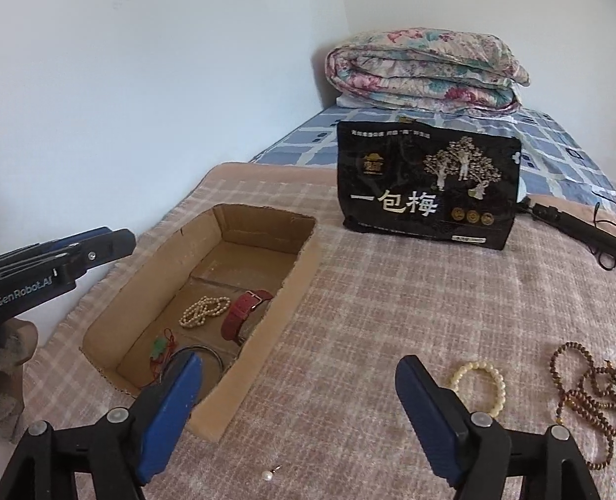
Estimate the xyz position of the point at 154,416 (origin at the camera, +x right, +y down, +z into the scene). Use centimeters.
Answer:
(-4.2, 4.6, 6.7)

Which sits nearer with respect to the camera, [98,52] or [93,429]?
[93,429]

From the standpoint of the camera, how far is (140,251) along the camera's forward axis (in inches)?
17.88

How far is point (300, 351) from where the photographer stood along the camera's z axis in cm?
28.3

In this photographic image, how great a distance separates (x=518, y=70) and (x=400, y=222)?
0.890 m

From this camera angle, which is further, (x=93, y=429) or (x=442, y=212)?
(x=442, y=212)

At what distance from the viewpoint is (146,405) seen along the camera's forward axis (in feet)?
0.233

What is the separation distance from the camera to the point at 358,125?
1.151 ft

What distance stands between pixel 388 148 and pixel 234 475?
0.381 m

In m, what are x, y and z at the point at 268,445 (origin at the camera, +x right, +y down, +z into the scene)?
(-0.031, 0.159, 0.211)

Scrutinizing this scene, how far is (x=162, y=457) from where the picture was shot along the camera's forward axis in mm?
63

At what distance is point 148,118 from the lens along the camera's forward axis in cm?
47.0

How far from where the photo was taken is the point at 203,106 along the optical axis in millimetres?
588

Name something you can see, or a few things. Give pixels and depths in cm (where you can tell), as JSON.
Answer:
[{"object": "red-strapped watch", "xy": [243, 317], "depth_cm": 25.3}, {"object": "folded floral quilt", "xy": [426, 70], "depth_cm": 88.0}, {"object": "cream bead bracelet", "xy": [478, 381]}, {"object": "black snack bag", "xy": [429, 191], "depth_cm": 35.8}, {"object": "pink plaid blanket", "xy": [392, 284], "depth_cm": 33.5}, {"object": "cardboard box", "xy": [293, 304], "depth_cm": 31.2}]

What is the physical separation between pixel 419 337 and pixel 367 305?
2.61 inches

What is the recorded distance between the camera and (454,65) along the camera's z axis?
0.820 meters

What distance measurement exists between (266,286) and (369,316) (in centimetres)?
12.4

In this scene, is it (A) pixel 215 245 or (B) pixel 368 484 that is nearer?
(B) pixel 368 484
